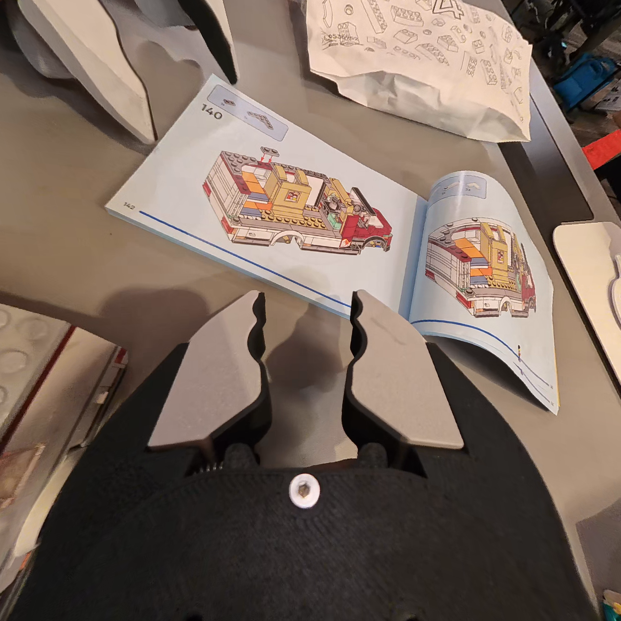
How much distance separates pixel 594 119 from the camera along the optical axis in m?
2.83

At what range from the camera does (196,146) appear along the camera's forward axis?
0.536 ft

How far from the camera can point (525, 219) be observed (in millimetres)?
272

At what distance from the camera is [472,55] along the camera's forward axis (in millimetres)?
231

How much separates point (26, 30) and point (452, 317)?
0.816 feet

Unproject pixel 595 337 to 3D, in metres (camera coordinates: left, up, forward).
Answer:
(-0.279, -0.027, 0.255)

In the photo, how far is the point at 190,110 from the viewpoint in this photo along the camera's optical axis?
169 millimetres

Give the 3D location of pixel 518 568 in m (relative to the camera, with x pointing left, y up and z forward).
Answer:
(-0.033, -0.040, 0.041)

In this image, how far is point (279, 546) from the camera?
0.141 feet

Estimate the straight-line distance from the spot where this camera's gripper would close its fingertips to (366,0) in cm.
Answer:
26.1

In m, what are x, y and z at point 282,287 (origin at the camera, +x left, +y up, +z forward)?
(0.017, 0.014, 0.157)

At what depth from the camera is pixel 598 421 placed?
22.3cm

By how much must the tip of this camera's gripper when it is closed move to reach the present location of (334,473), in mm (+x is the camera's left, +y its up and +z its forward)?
(-6, -41, -92)

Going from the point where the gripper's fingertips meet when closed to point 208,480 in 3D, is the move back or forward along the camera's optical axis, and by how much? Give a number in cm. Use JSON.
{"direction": "back", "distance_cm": 9.3}

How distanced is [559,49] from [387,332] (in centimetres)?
450.5

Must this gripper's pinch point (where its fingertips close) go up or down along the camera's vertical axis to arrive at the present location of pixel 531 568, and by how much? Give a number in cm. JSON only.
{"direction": "down", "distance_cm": 5.1}

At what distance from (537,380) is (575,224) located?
0.750 ft

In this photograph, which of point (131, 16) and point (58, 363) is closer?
point (58, 363)

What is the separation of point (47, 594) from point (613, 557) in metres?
0.33

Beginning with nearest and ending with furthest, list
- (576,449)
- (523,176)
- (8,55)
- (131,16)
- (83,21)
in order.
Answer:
(83,21), (8,55), (131,16), (576,449), (523,176)

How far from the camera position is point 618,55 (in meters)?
3.28

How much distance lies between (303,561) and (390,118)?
0.31m

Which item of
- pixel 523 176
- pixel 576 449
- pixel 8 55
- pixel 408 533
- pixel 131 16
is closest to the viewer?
pixel 408 533

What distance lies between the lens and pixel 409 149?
23.9 centimetres

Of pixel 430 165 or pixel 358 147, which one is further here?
pixel 430 165

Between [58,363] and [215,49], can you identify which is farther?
[215,49]

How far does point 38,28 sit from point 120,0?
0.13 meters
